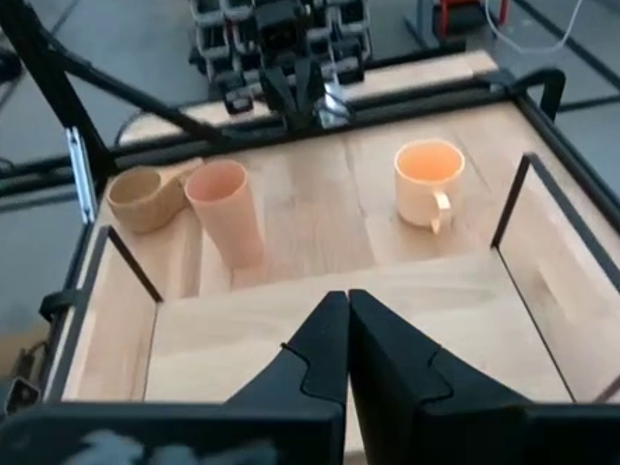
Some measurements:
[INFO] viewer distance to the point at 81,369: 54.0 cm
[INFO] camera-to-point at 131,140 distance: 84.7 cm
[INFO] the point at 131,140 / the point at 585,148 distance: 182.1 cm
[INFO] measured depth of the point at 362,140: 76.7 cm
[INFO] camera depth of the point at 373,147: 74.9 cm
